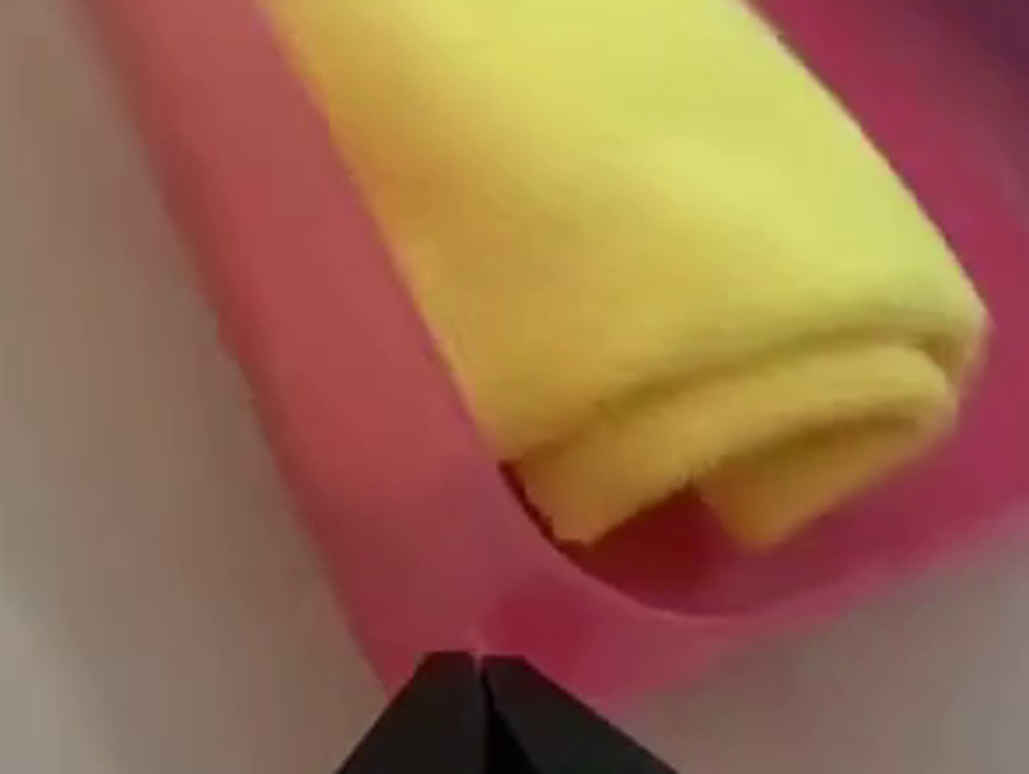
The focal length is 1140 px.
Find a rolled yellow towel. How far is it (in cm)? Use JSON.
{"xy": [645, 211], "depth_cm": 13.6}
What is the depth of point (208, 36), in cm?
16.5
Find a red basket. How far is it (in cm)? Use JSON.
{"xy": [313, 422], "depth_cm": 15.8}
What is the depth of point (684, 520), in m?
0.18
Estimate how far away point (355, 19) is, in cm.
14.7
